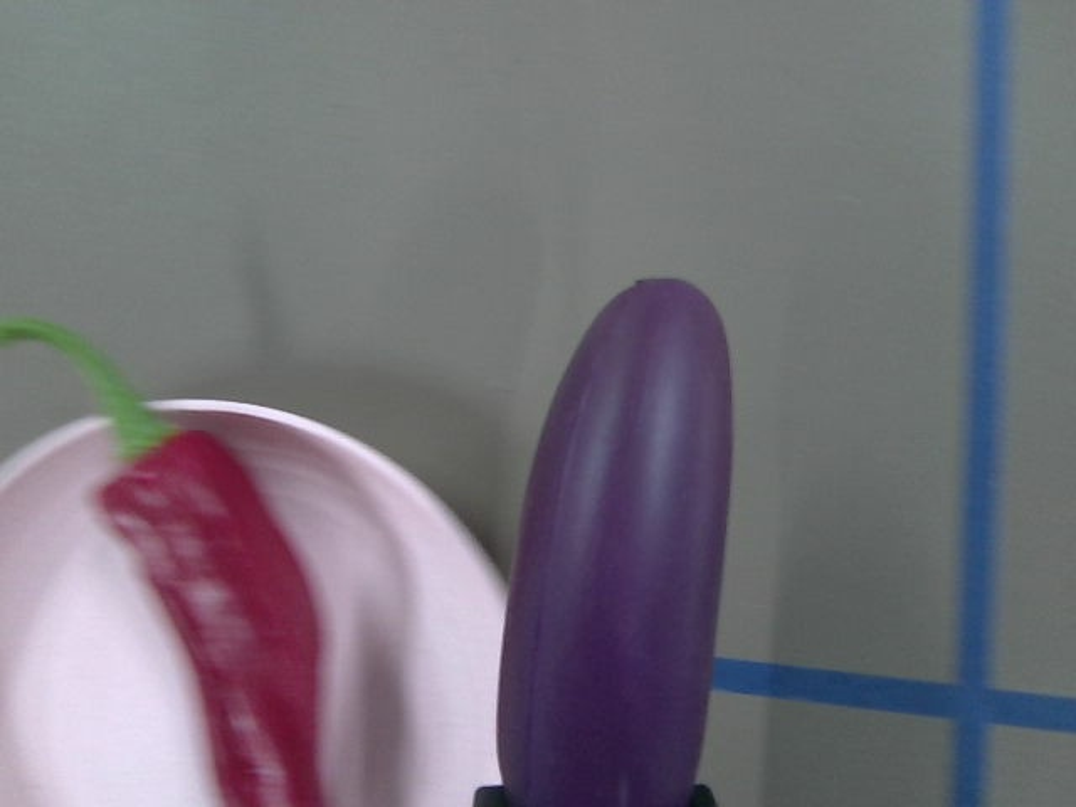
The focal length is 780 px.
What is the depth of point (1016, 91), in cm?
23.7
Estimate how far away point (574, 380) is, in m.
0.143
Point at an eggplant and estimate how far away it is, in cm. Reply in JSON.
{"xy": [614, 592], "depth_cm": 12.9}
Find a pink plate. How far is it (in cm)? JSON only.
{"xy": [98, 710], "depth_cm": 25.3}
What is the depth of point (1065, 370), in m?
0.231
